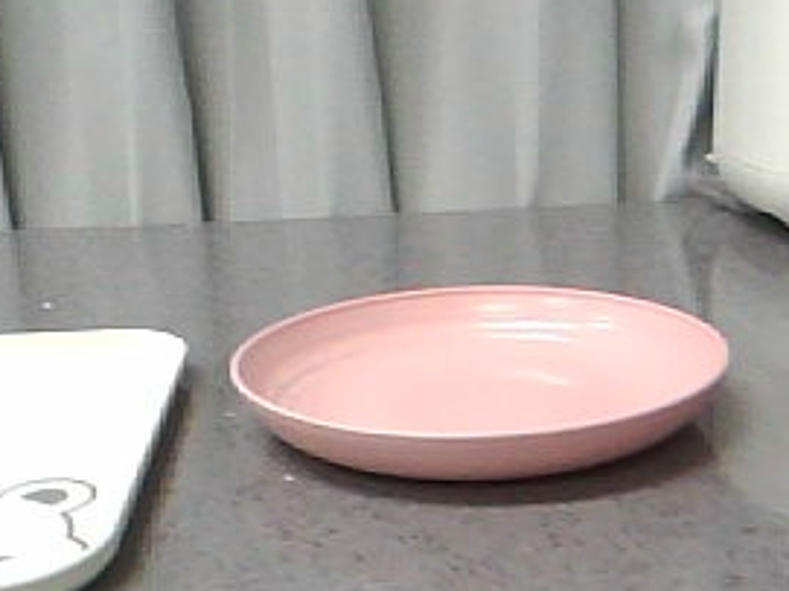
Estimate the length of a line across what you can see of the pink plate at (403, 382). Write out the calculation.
Real size ≈ 18.8 cm
Endpoints: (234, 382), (717, 382)
Size in the image = 717 - 234 = 483 px
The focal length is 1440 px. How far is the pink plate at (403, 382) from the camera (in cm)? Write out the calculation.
Depth = focal length · real size / size in the image = 1440 · 18.8 / 483 = 56.0 cm
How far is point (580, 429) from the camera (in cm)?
49.4
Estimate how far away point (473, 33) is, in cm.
96.4
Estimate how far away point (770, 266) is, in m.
0.809
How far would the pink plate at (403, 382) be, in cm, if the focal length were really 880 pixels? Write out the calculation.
Depth = focal length · real size / size in the image = 880 · 18.8 / 483 = 34.3 cm
